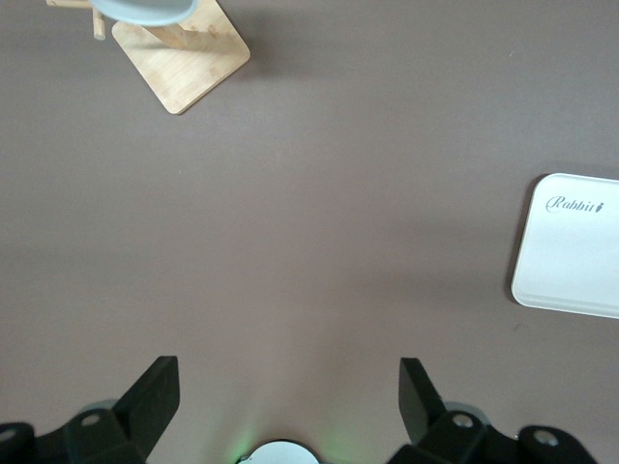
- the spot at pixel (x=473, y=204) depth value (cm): 60.3
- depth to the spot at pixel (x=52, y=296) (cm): 67.1
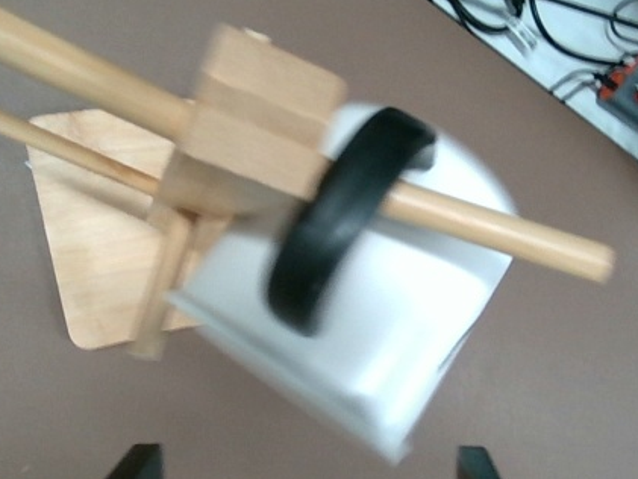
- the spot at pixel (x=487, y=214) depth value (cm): 13.5
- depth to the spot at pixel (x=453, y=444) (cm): 49.8
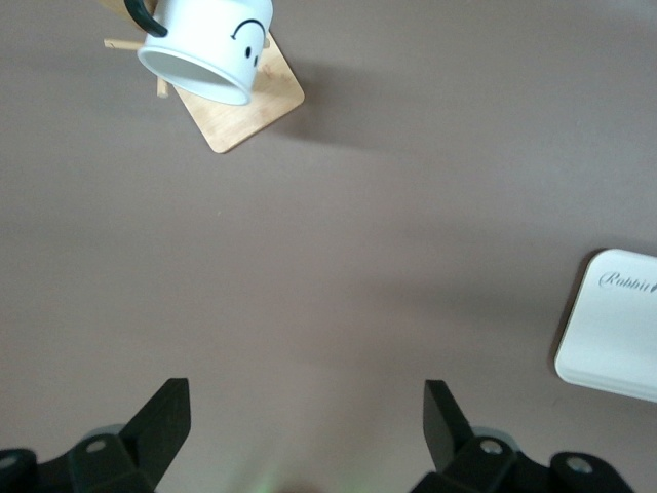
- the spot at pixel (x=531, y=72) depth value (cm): 55.7
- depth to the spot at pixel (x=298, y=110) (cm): 58.6
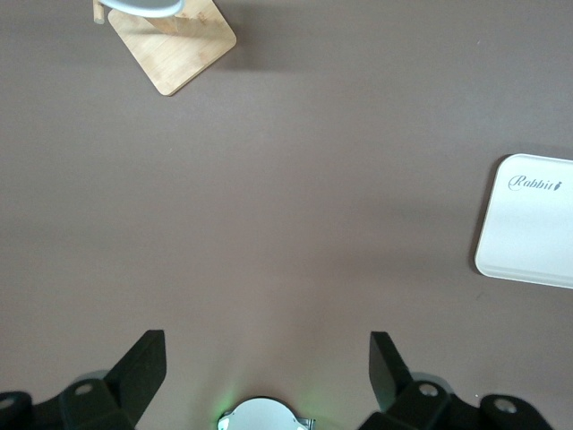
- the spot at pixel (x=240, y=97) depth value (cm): 59.4
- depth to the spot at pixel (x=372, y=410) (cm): 70.2
